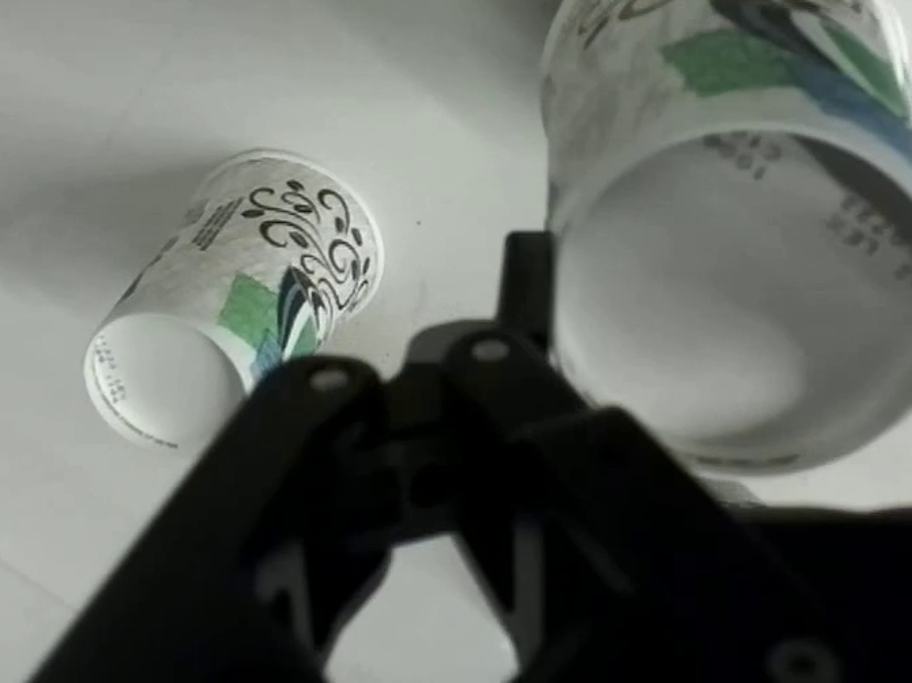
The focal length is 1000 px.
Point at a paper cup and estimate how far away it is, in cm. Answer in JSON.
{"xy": [262, 272], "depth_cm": 36.3}
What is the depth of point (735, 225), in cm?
16.6
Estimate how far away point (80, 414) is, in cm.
49.7
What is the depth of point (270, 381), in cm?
11.7
